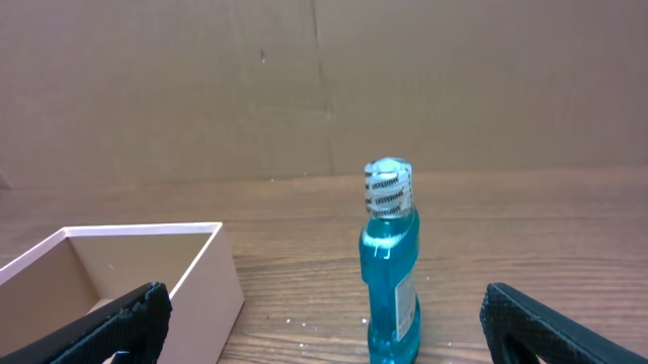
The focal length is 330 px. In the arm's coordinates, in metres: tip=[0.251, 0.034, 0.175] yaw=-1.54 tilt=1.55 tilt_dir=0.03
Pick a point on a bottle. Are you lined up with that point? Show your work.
Bottle: pixel (390, 231)
Spot straight below the gripper: below the picture
Offset right in the picture ~ 0.037 m
Offset up in the picture ~ 0.107 m
Picture right, in the arm's axes = (cos(yaw), sin(yaw)) = (cos(-1.54), sin(-1.54)) = (0.031, -1.000)
Picture up, in the arm's axes = (-sin(yaw), cos(yaw)) = (1.000, 0.031)
Move = offset right * picture right + offset up * picture up = 0.037 * (0.031, -1.000) + 0.107 * (1.000, 0.031) = (0.108, -0.034) m
Target = tip + move = (0.251, 0.034) + (0.108, -0.034) = (0.359, 0.000) m
Distance to move = sqrt(0.108**2 + (-0.034)**2) = 0.113 m
Lined up (within 0.02 m)? 0.113 >= 0.02, so no
